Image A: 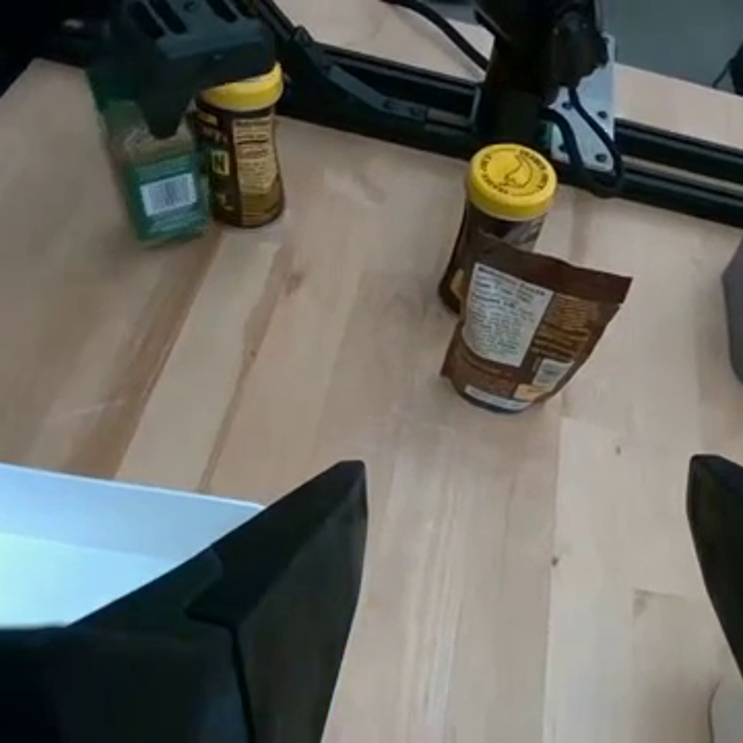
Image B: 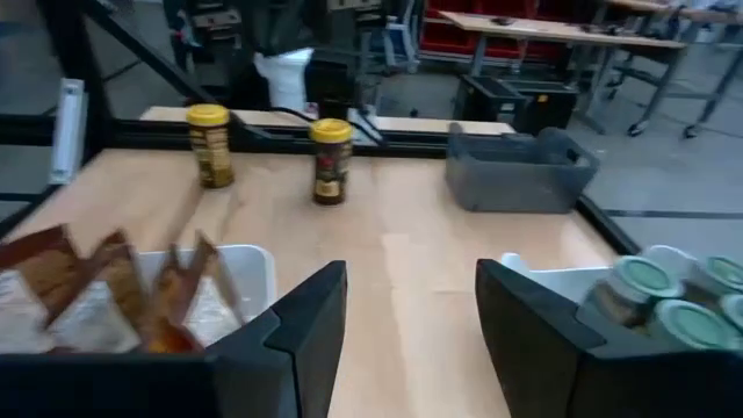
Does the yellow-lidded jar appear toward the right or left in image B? left
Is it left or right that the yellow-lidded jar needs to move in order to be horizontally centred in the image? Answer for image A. left
